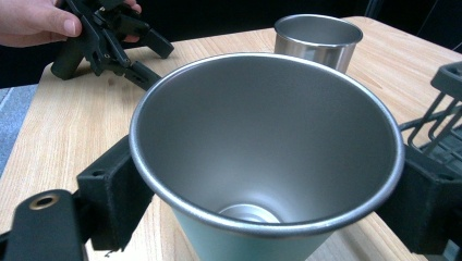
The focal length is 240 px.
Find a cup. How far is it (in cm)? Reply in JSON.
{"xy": [305, 30], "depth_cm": 24.8}
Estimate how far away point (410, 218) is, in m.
0.066
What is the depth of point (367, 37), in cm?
42.0
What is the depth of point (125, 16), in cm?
28.6
